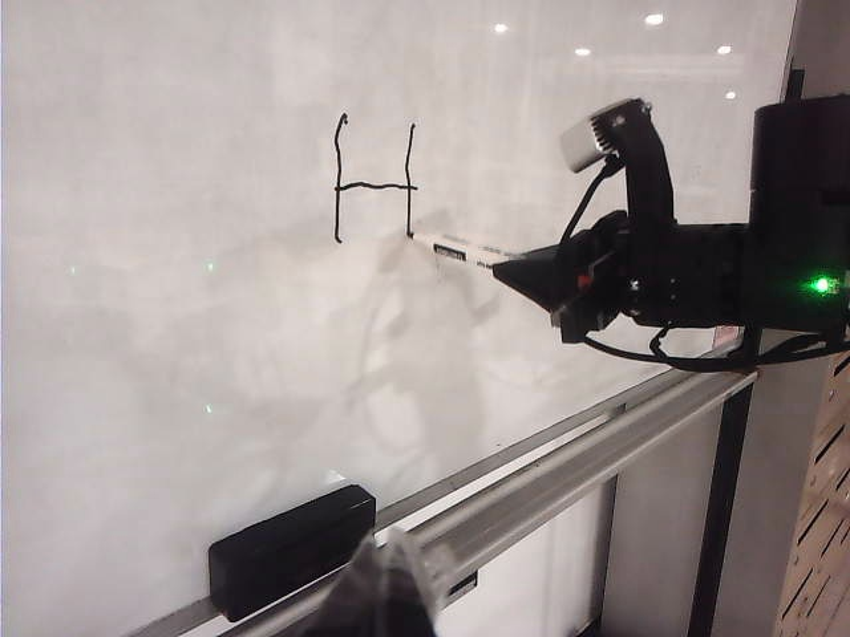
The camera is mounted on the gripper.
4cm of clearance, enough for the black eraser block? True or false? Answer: False
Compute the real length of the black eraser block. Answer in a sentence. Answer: I'd guess 12.8cm.
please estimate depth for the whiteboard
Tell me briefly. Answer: Maybe 37.4cm.
